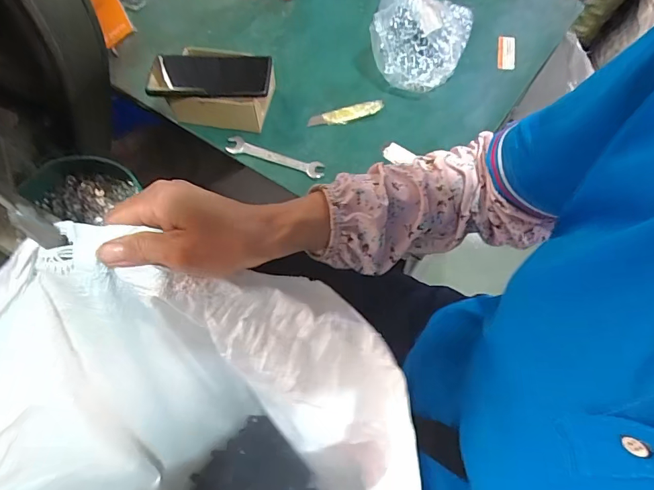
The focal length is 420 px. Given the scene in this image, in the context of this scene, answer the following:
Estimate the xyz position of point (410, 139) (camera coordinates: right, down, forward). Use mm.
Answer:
(124, -156, 628)

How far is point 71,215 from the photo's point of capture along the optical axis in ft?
1.396

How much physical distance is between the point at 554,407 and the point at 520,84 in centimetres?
56.5

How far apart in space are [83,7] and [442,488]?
1.945 feet

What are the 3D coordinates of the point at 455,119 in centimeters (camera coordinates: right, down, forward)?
(19.5, -19.0, 63.9)

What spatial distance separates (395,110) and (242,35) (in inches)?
11.00

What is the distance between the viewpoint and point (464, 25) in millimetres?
705

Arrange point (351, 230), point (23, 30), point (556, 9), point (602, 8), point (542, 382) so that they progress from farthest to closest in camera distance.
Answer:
point (602, 8)
point (556, 9)
point (23, 30)
point (351, 230)
point (542, 382)

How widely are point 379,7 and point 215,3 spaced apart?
0.286m

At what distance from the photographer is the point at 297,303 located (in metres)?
0.323

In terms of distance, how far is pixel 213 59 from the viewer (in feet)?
1.823

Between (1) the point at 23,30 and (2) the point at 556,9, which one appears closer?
(1) the point at 23,30

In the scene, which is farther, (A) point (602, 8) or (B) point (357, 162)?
(A) point (602, 8)

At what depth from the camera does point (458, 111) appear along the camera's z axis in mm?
643

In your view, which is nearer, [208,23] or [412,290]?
[412,290]

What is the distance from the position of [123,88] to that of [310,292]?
450 mm

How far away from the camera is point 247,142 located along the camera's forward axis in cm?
56.8

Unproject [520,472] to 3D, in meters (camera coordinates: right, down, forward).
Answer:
(0.124, 0.146, 0.271)

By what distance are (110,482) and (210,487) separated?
381 mm

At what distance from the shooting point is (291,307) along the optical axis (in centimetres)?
32.2

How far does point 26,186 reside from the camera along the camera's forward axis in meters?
0.420

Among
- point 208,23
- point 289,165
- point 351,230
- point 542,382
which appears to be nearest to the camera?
point 542,382

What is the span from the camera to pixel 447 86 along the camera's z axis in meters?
0.650
